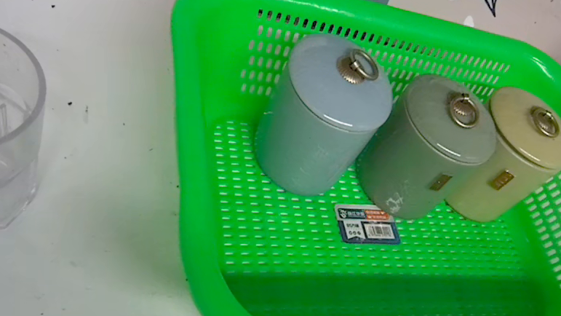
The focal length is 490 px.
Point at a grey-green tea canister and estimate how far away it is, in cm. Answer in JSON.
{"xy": [329, 103], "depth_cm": 30.8}
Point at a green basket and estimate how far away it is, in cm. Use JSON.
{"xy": [558, 282], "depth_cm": 41.3}
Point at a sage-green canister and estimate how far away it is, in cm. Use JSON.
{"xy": [436, 140], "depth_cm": 33.3}
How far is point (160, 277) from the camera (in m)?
0.32
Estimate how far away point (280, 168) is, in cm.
35.8
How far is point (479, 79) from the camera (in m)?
0.43
